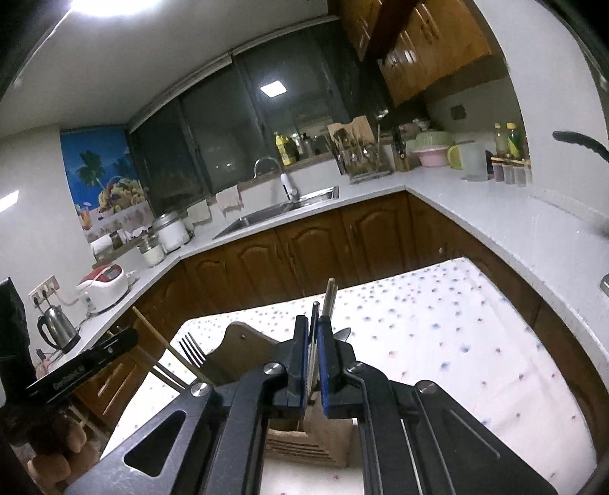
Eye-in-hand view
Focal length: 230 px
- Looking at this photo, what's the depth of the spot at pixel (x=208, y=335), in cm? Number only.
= 53.0
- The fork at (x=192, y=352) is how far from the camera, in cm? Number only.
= 22.7
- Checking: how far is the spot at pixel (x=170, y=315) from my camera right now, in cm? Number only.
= 120.1
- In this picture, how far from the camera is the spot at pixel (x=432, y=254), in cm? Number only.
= 90.8
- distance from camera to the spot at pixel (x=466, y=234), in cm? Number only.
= 52.8
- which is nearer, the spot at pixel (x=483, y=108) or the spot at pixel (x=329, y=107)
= spot at pixel (x=483, y=108)
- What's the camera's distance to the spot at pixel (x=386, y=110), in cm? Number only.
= 146.2
